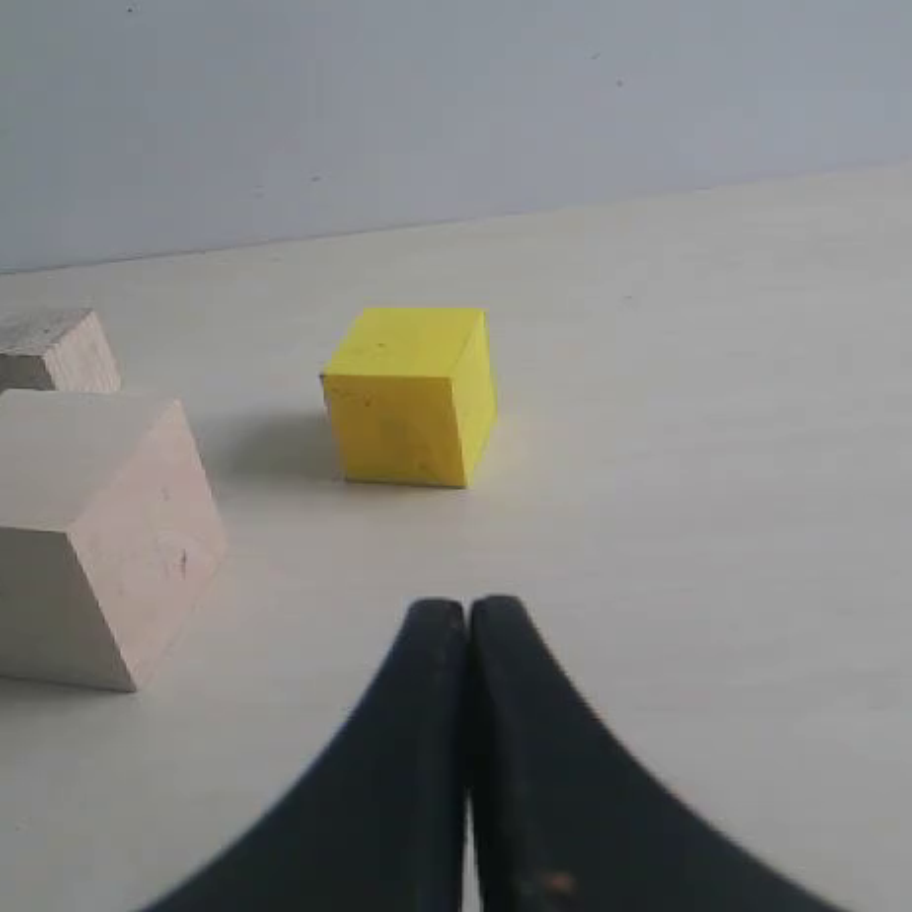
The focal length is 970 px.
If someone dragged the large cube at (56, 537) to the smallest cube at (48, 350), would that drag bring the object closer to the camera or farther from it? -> farther
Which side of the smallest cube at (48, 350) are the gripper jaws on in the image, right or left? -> right
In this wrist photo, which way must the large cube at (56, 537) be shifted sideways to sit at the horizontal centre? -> right
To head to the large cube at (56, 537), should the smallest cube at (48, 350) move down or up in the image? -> down
